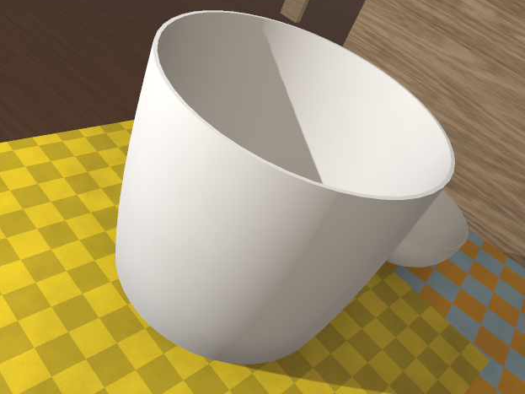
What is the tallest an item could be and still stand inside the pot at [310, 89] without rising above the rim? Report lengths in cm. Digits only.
16.9

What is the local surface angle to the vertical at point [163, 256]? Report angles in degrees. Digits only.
3

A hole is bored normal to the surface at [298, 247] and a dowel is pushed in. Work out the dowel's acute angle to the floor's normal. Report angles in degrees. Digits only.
89

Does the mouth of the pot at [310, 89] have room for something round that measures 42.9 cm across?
No

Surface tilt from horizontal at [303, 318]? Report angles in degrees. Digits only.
86

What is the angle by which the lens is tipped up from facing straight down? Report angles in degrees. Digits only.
53

